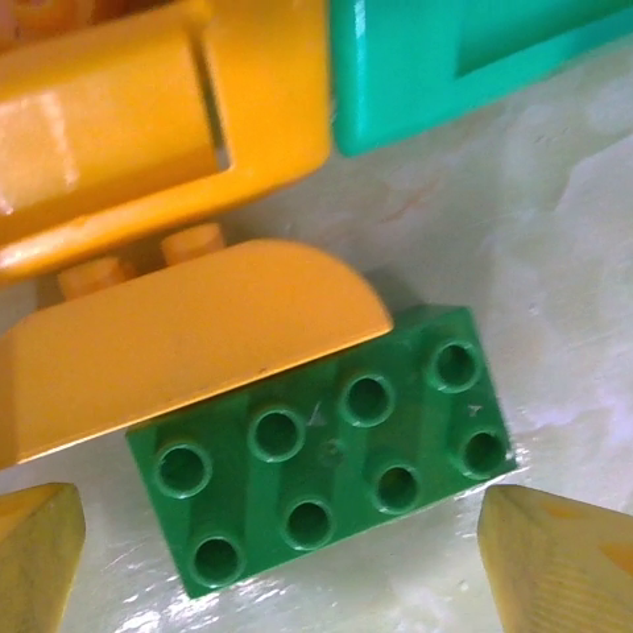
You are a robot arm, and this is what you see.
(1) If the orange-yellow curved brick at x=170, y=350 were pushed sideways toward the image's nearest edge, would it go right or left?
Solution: Left.
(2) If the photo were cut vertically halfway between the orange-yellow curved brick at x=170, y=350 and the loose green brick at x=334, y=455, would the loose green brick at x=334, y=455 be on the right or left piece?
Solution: Right.
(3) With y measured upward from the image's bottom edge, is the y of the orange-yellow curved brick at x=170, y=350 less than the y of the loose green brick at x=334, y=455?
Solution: No.
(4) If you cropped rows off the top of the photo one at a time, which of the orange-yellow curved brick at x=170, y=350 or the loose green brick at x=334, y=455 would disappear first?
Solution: The orange-yellow curved brick.
